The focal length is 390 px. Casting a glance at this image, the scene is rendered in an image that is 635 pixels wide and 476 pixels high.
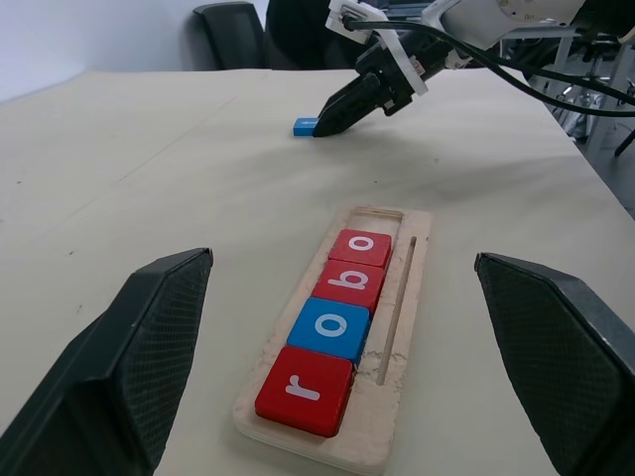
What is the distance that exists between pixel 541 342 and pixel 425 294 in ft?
0.461

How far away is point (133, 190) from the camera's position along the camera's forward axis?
327 millimetres

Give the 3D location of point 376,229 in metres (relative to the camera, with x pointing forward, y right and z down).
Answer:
(0.250, 0.038, -0.007)

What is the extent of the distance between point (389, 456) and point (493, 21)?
1.052 feet

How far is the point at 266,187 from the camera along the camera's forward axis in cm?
31.6

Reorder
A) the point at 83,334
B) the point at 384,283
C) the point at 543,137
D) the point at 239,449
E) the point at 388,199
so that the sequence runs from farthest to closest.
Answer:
the point at 543,137 → the point at 388,199 → the point at 384,283 → the point at 239,449 → the point at 83,334

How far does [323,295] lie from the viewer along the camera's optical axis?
0.627 ft

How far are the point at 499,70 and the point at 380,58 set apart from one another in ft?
0.331

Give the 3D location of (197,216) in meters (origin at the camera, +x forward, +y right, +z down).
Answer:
(0.284, -0.087, -0.017)

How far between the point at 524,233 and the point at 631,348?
20.6cm

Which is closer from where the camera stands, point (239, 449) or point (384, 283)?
point (239, 449)

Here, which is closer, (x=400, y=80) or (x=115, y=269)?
(x=115, y=269)

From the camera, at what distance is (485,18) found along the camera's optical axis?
0.304 m

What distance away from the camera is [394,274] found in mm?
209

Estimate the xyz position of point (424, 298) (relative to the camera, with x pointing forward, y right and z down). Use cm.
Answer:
(21.0, 5.8, 3.2)

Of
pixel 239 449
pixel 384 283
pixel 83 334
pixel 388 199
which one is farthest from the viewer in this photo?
pixel 388 199

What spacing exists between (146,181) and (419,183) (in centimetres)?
23.3

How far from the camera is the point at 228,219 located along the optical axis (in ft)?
0.916

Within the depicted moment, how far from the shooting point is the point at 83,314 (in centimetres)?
20.9

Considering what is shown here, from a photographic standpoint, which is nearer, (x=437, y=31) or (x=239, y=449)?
(x=239, y=449)

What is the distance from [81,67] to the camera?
72.5 centimetres

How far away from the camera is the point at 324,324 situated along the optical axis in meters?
0.174

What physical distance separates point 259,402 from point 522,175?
0.910 feet
